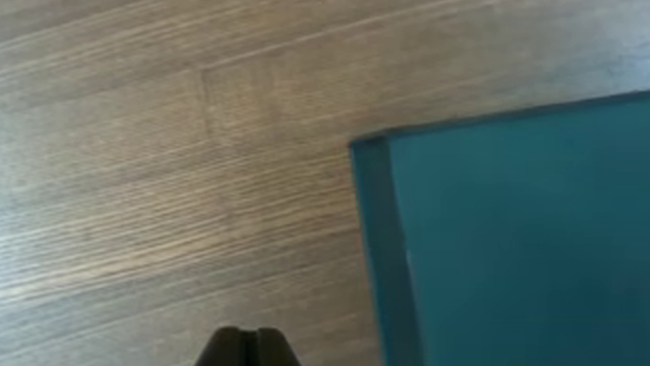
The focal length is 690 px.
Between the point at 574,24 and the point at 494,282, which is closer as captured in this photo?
the point at 494,282

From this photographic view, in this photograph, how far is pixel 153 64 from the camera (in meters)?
0.365

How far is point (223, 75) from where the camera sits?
0.372m

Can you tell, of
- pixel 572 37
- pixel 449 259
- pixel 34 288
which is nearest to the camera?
pixel 449 259

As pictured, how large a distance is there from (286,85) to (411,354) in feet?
0.502

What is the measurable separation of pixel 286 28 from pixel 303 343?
17.2 cm

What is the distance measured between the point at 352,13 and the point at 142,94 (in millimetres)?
125

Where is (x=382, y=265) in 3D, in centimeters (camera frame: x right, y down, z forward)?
(2.7, 4.1, 35.6)

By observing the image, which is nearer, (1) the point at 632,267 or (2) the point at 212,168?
(1) the point at 632,267

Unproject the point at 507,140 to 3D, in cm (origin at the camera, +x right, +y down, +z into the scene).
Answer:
(7.8, -1.9, 31.0)

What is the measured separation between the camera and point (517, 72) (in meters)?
0.399

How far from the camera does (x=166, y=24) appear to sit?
36.6 cm

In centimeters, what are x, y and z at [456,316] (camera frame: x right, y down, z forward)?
(5.5, 5.6, 30.7)

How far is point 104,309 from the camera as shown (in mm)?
362

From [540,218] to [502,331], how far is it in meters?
0.051

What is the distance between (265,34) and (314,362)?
7.09 inches

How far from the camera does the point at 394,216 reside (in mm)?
310

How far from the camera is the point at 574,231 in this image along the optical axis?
315mm

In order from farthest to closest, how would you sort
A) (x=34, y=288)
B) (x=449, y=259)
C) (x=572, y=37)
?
(x=572, y=37) > (x=34, y=288) > (x=449, y=259)

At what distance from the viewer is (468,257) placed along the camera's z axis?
1.010 feet

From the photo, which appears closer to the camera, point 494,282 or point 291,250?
point 494,282

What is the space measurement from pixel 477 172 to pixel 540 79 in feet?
0.399

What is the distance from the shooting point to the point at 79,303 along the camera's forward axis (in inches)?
14.19
